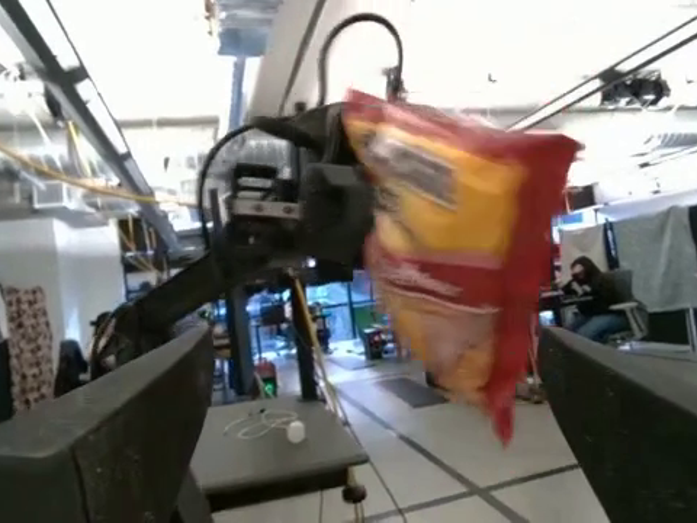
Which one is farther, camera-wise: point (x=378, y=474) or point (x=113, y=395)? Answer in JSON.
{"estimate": "point (x=378, y=474)"}
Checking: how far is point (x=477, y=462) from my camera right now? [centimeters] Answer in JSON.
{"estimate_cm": 313.0}
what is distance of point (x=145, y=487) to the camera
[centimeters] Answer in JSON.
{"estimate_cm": 7.5}
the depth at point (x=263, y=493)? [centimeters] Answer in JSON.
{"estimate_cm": 80.3}
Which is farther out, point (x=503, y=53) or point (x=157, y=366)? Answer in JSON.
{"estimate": "point (x=503, y=53)"}
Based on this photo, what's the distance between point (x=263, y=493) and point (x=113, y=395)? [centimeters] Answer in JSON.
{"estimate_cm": 83.4}
